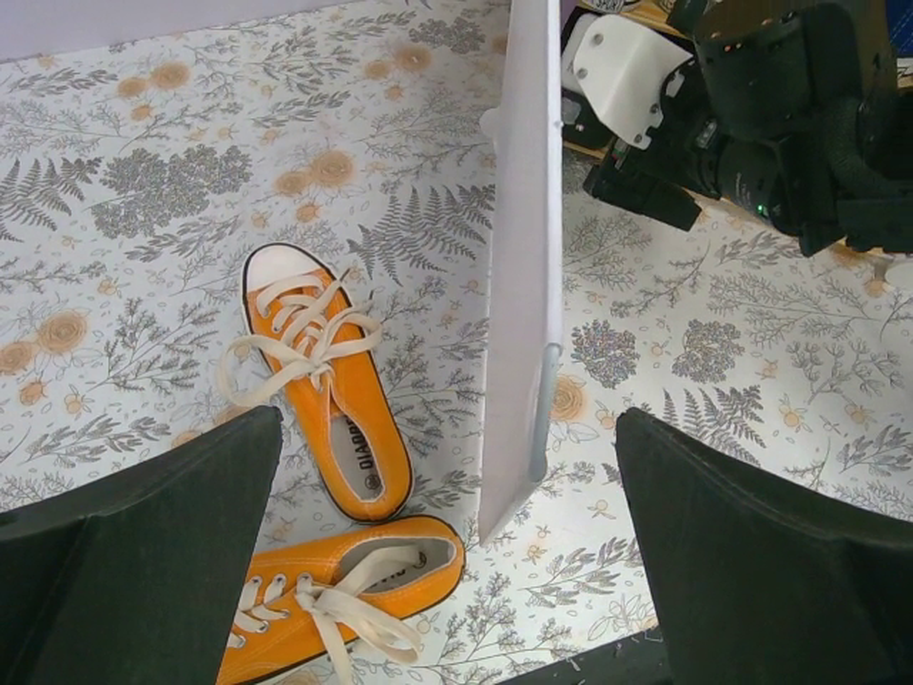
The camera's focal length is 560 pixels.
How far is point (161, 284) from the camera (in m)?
0.489
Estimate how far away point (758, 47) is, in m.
0.236
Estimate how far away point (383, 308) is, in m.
0.487
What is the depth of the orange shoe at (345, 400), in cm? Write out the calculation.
Actual span: about 19.0 cm
Edges: (243, 297), (410, 465)
Span in pixels = sqrt((410 - 243)^2 + (465 - 297)^2) = 237 px
Distance from the camera = focal length * actual span / span in pixels = 560 * 19.0 / 237 = 44.9 cm
